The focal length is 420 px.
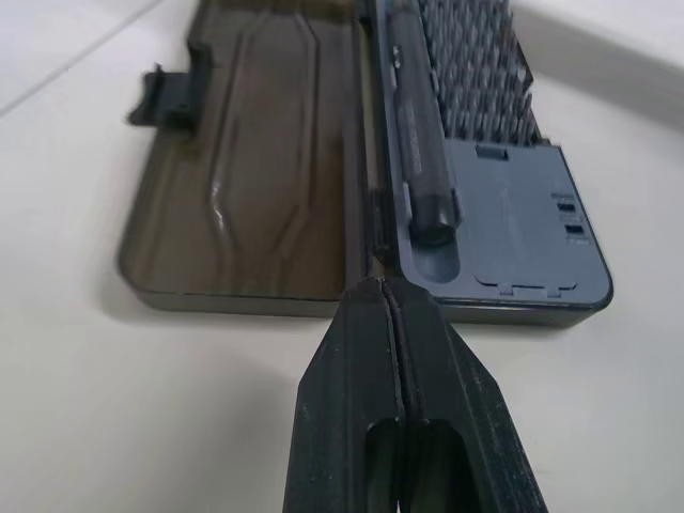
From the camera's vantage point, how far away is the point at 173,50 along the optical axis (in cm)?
21.9

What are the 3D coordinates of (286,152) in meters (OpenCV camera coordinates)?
(-0.024, -0.045, 0.181)

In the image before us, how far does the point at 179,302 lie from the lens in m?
0.142

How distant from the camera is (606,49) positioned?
26.5 centimetres

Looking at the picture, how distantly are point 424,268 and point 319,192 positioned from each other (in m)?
0.056

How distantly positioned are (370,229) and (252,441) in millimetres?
81

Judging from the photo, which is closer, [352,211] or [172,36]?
[352,211]

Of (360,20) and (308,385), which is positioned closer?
(308,385)

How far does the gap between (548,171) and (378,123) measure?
0.073 m

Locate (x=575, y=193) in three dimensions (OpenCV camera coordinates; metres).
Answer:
(0.094, -0.026, 0.169)

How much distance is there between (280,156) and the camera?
0.179 m

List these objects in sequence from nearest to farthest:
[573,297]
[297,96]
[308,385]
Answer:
[308,385]
[573,297]
[297,96]

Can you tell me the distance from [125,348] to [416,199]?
0.109 m

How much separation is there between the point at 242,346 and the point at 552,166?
143 millimetres

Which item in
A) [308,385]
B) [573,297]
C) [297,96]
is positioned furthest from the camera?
[297,96]

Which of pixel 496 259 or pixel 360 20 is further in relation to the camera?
pixel 360 20

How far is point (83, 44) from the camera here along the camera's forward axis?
0.215 meters

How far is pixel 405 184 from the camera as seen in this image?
15.4 cm

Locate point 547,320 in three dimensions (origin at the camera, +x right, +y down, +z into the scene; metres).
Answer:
(0.073, 0.022, 0.149)

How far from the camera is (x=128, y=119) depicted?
18.9cm

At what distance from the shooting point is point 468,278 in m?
0.142

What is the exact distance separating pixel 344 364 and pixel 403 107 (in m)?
0.137

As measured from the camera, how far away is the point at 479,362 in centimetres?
6.8
